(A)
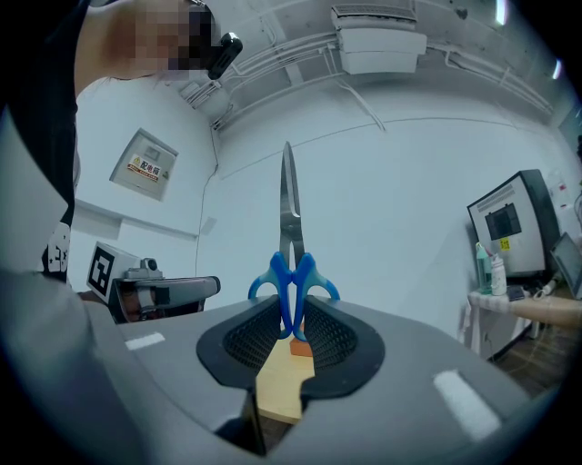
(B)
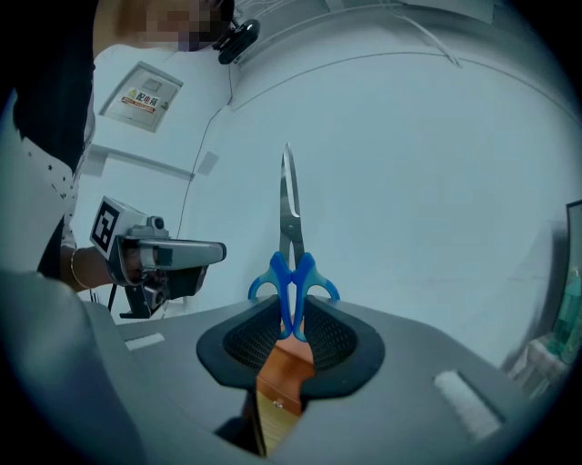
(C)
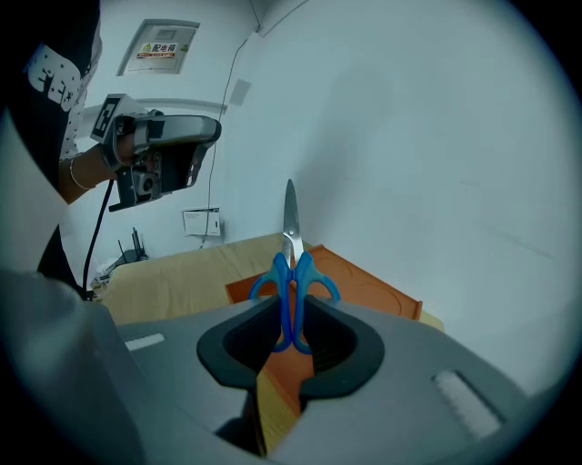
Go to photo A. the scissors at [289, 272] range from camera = 10.5 centimeters.
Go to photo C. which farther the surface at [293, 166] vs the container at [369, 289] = The surface at [293, 166].
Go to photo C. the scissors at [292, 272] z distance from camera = 10.5 centimeters.
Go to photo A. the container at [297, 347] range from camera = 45.9 centimeters.
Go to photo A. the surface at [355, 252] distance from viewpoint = 76.5 centimeters.
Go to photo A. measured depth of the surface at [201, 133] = 136.1 centimeters.
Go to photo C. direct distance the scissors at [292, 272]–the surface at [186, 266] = 34.3 centimeters.
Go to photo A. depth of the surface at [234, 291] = 99.3 centimeters.
